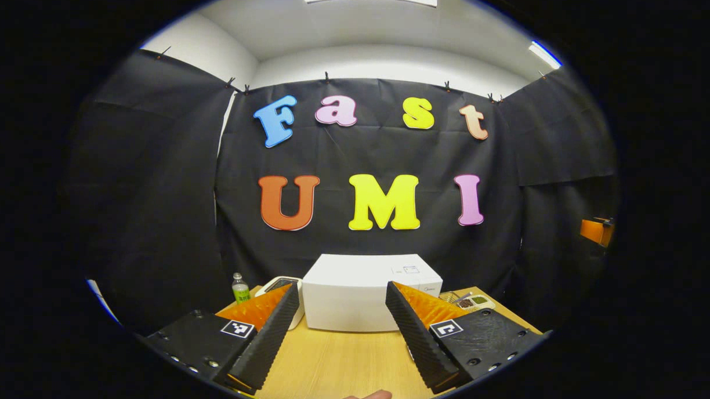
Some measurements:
What's the range from the camera to the point at (350, 275)? Answer in millimeters. Just the number.
510
What's the range from the camera to the point at (312, 302)? Answer in millimeters. Just the number.
441
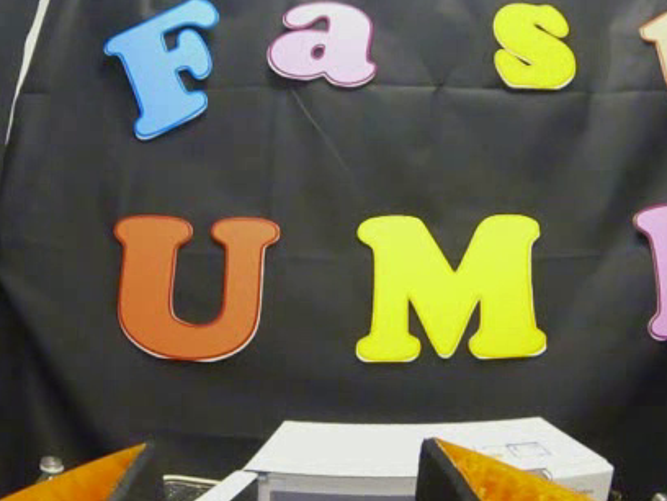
What's the range from the camera to the point at (64, 349)? Answer in millimeters. Just the number.
888
What's the range from the camera to the point at (41, 321)? Answer in millimeters. Just the number.
895
